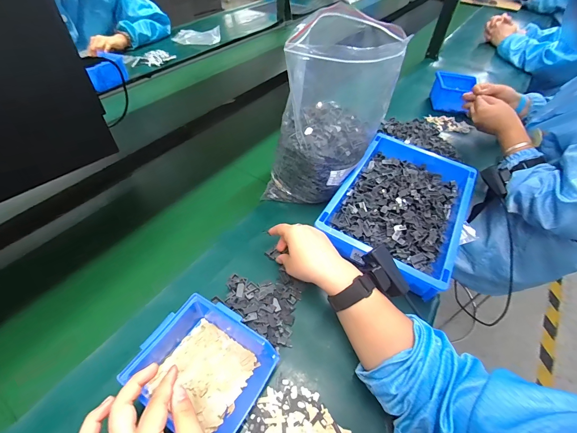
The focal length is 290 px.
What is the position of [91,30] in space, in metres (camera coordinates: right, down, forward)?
(-0.757, -0.717, 1.119)

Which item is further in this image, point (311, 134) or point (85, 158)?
point (85, 158)

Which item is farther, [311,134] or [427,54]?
[427,54]

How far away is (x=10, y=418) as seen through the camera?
13.32 inches

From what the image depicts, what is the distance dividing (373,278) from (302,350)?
0.463 ft

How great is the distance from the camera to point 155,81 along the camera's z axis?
927 millimetres

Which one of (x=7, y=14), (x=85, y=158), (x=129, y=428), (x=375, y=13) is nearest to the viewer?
(x=129, y=428)

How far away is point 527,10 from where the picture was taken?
171.5cm

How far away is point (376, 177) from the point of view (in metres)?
0.58

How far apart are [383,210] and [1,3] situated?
25.99 inches

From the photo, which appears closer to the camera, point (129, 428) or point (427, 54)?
point (129, 428)

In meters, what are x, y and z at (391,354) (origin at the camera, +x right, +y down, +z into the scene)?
(0.122, 0.164, 0.345)

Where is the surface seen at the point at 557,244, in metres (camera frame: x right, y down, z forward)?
(0.581, 0.059, 0.628)

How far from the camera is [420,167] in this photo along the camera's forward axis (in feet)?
2.04

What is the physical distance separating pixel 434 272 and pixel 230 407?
1.163 ft

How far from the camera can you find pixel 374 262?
1.271ft

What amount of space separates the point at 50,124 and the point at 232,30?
1.25 meters

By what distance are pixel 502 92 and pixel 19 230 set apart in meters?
1.10

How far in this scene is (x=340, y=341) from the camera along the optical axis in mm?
416

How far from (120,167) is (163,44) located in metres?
0.72

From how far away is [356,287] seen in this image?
1.191 ft

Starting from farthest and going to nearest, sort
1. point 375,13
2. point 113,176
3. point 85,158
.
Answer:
point 375,13
point 113,176
point 85,158

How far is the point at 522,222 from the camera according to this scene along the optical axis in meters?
0.62
